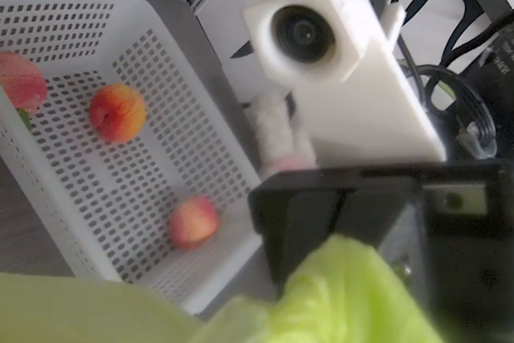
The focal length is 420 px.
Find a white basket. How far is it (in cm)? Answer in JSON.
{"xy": [103, 191], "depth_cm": 50.8}
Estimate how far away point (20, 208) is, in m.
0.427
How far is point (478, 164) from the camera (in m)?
0.138
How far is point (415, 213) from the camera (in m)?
0.128
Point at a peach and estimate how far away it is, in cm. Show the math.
Pixel: (119, 107)
Endpoints: (89, 113), (145, 113)
Apparent size = 145 − 89 = 56 px
Real size ≈ 6.7 cm
Depth = focal length × real size / apparent size = 420 × 6.7 / 56 = 50.2 cm
